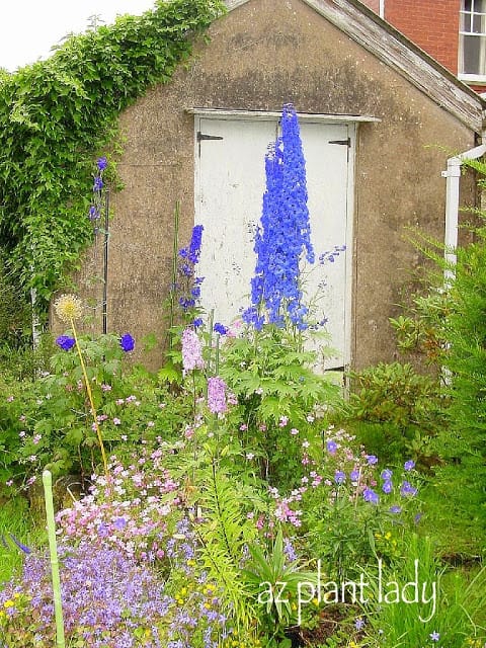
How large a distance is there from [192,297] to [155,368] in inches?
28.6

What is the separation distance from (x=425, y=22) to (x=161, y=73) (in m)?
9.11

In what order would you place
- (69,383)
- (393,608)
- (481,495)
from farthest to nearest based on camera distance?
(69,383), (481,495), (393,608)

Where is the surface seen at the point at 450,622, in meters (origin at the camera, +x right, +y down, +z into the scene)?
(0.83, 1.19, 3.28)

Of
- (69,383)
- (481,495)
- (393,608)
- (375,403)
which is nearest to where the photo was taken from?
(393,608)

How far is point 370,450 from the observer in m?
6.56

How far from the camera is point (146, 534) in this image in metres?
4.00

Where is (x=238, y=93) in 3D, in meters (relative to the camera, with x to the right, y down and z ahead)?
(-0.04, -2.08, 7.42)

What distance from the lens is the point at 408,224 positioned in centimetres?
820

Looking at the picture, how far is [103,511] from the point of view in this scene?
14.0 ft

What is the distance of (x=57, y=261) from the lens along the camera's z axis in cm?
678

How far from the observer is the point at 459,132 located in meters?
8.29

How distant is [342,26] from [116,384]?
424cm

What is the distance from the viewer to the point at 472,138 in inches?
328

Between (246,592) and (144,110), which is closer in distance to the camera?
(246,592)

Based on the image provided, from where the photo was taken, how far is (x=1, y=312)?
6.92 m

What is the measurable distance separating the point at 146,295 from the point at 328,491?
10.0ft

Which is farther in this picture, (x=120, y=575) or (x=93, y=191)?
(x=93, y=191)

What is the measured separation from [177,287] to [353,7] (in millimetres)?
3097

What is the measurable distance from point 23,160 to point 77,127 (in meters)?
0.53

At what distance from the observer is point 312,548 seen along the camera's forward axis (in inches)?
154

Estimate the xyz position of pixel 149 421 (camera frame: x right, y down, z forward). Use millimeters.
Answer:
(-620, 647, 5438)
